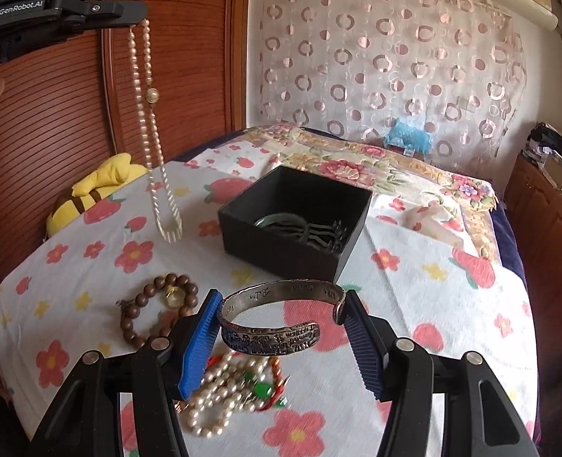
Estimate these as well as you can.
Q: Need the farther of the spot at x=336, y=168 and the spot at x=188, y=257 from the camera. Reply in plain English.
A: Between the spot at x=336, y=168 and the spot at x=188, y=257, the more distant from the lens is the spot at x=336, y=168.
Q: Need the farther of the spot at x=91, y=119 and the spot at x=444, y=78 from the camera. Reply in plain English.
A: Between the spot at x=91, y=119 and the spot at x=444, y=78, the more distant from the lens is the spot at x=444, y=78.
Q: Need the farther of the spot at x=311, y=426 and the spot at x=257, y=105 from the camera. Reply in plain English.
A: Between the spot at x=311, y=426 and the spot at x=257, y=105, the more distant from the lens is the spot at x=257, y=105.
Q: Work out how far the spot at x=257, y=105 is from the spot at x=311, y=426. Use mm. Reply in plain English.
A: The distance from the spot at x=257, y=105 to the spot at x=311, y=426 is 2435 millimeters.
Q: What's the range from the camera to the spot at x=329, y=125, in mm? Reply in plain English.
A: The spot at x=329, y=125 appears at a camera distance of 1992 millimeters.
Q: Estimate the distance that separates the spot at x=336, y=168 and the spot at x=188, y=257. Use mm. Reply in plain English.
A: From the spot at x=336, y=168 to the spot at x=188, y=257 it is 963 millimeters.
